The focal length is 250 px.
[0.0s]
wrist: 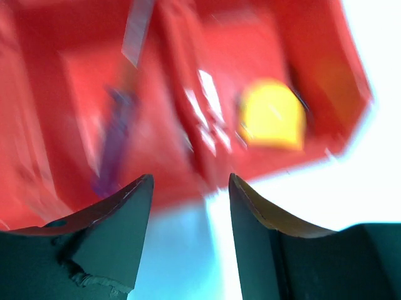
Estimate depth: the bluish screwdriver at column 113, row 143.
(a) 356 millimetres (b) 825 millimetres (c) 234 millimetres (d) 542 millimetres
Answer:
(c) 234 millimetres
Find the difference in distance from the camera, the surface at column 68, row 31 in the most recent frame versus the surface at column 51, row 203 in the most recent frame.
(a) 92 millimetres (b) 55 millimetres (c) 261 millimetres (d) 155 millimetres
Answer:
(b) 55 millimetres
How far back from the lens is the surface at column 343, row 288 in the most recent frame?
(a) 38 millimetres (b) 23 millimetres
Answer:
(a) 38 millimetres
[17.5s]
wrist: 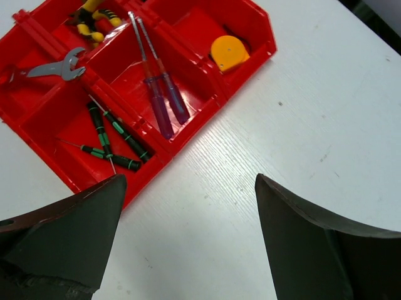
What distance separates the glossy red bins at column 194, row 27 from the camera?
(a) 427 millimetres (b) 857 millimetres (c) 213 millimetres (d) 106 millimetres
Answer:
(a) 427 millimetres
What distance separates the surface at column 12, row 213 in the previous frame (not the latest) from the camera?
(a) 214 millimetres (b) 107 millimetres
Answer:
(a) 214 millimetres
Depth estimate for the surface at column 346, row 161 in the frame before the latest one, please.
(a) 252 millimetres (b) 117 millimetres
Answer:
(a) 252 millimetres
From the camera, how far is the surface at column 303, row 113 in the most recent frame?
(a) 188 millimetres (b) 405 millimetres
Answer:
(b) 405 millimetres
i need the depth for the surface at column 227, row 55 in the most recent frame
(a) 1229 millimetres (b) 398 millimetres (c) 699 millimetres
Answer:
(b) 398 millimetres
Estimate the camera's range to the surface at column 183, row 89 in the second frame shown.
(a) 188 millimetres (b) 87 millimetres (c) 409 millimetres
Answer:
(c) 409 millimetres
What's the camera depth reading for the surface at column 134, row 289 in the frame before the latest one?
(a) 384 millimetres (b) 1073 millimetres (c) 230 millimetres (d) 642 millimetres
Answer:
(c) 230 millimetres
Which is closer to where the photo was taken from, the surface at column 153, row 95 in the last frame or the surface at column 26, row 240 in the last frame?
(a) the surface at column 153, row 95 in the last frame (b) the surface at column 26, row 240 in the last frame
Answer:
(b) the surface at column 26, row 240 in the last frame
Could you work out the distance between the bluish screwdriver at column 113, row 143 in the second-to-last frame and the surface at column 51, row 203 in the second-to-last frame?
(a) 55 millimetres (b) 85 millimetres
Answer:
(b) 85 millimetres
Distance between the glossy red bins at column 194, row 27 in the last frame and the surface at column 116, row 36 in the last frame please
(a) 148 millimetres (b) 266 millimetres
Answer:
(a) 148 millimetres
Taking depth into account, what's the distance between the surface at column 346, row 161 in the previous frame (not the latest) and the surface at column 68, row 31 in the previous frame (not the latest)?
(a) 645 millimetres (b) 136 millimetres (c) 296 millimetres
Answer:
(c) 296 millimetres
